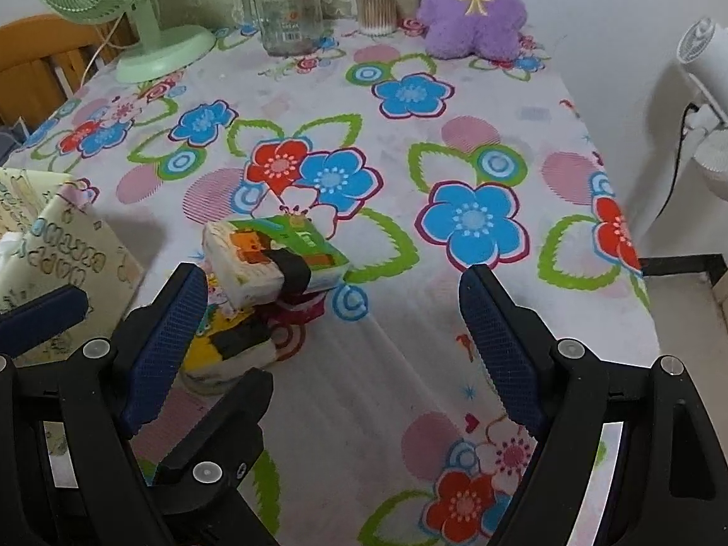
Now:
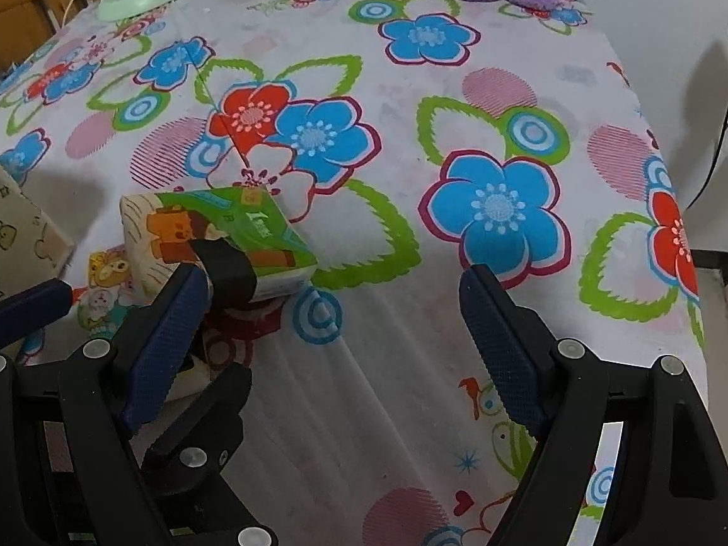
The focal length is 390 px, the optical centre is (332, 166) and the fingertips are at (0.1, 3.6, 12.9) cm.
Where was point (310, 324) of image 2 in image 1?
[345, 308]
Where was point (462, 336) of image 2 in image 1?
[455, 309]
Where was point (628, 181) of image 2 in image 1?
[575, 192]
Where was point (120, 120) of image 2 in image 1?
[164, 171]
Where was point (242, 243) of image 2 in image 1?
[298, 250]
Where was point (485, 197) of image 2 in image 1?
[462, 213]
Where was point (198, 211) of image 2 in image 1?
[262, 232]
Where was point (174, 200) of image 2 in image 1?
[243, 224]
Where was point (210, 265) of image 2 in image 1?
[280, 264]
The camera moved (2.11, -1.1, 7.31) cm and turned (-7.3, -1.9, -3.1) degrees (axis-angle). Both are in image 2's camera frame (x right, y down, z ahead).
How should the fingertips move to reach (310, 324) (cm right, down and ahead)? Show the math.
Same point in image 1: (345, 308)
Lens distortion: small
Corrected for the turn = (345, 308) rotated by (7.3, 1.9, 3.1) degrees = (351, 255)
Shift in y = 255 - 324 = -69 px
Pixels from centre = 255 - 166 = 89 px
Depth = (focal length * move down - pixels from centre * move ahead) / shift = (390 * (-1.1) - 89 * 7.31) / (-69) = (-429 - 650.59) / (-69) = -1079.59 / (-69) = 15.6 cm
Right of the camera: about -0.9 cm
Down from the camera: about 6.7 cm
Offset = (right, down, depth) - fingertips = (-0.9, 6.7, 15.6) - (0.1, 3.6, 12.9) = (-1.0, 3.1, 2.7) cm
Would the fingertips close on that exact spot? no
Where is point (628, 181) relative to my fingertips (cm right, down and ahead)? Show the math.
Same point in image 1: (575, 192)
Lens distortion: too large to triangulate
Depth by eye: about 18.3 cm
Right of the camera: about 17.7 cm
Down from the camera: about 0.9 cm
Offset = (right, down, depth) - fingertips = (17.7, 0.9, 18.3) - (0.1, 3.6, 12.9) = (17.6, -2.7, 5.4) cm
Would the fingertips close on that exact spot? no
